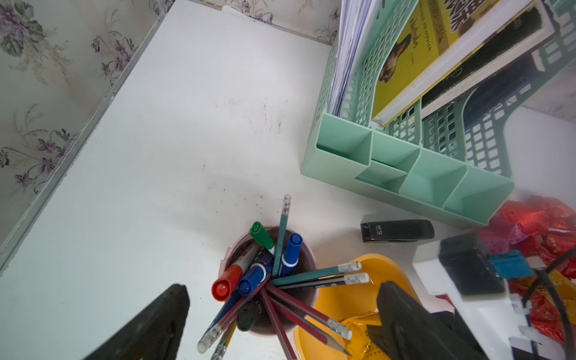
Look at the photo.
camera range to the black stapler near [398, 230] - 32.2cm
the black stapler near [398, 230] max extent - 11.0cm
